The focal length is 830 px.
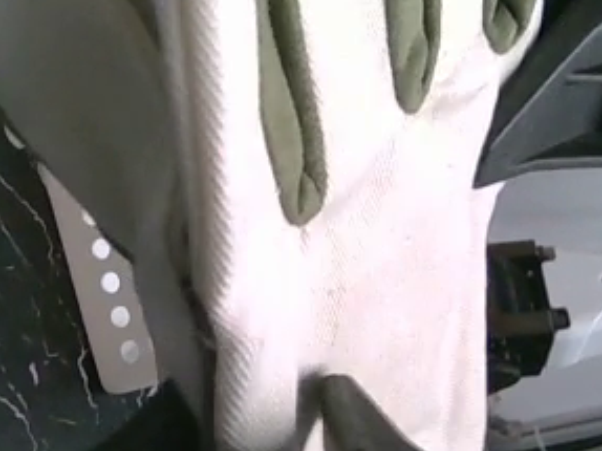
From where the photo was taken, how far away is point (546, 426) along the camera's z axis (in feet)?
2.79

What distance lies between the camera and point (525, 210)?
2.639 ft

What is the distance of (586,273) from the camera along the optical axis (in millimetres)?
504

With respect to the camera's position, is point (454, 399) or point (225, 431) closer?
point (225, 431)

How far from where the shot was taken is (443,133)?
0.16 m

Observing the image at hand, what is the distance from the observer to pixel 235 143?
0.10 metres

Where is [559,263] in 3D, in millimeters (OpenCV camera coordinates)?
(158, 24, 510)

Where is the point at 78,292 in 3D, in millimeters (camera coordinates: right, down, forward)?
(-94, 28, 342)

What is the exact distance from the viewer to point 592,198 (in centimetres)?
78.4

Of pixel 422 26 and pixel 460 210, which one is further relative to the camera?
pixel 460 210

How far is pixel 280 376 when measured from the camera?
11.3 centimetres

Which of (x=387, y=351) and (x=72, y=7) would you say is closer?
(x=72, y=7)

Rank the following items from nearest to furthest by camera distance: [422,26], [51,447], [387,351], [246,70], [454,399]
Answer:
[246,70] → [422,26] → [387,351] → [454,399] → [51,447]

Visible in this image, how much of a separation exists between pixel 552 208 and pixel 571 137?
1.970ft

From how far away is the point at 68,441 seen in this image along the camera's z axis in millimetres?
321

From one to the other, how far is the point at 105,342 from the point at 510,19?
9.30 inches

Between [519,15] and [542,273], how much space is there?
1.203ft

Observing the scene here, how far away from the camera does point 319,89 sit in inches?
4.69

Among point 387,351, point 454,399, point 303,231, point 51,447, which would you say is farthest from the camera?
point 51,447

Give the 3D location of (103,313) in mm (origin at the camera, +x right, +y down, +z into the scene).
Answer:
(-83, 37, 341)

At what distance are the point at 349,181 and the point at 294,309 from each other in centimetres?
2.5

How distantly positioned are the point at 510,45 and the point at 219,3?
8.7cm

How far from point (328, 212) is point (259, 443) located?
3.7 centimetres
